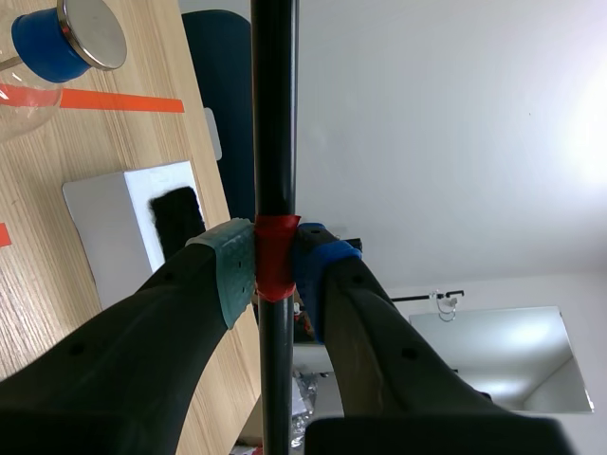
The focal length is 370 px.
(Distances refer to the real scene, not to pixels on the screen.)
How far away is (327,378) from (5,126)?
8.204ft

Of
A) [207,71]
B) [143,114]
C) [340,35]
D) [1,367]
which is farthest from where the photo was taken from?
[340,35]

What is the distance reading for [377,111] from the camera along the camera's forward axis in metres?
1.431

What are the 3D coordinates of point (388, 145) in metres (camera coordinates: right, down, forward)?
(0.333, -0.338, 1.568)

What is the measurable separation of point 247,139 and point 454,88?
0.940 metres

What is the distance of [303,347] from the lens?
2.334m

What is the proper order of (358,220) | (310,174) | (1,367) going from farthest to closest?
(358,220), (310,174), (1,367)

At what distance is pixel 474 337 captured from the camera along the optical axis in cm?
242.1

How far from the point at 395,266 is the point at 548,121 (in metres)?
1.220

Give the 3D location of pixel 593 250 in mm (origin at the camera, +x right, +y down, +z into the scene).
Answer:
(1655, 148, 2136)

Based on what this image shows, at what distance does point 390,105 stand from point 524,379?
6.608 ft

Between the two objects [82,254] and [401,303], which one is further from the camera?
[401,303]

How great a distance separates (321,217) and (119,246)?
1.649m

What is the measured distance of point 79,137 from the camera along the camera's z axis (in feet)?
1.272

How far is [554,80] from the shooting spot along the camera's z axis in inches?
50.84

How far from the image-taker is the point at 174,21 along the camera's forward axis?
574 mm

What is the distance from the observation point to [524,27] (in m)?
1.153

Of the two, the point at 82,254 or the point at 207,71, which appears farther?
the point at 207,71

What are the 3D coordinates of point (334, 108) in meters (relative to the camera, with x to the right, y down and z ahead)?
(0.095, -0.452, 1.433)

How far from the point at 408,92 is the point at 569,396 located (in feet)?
6.784

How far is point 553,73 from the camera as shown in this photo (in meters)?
1.272

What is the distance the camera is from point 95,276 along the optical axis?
390 millimetres

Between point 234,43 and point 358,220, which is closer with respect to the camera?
point 234,43
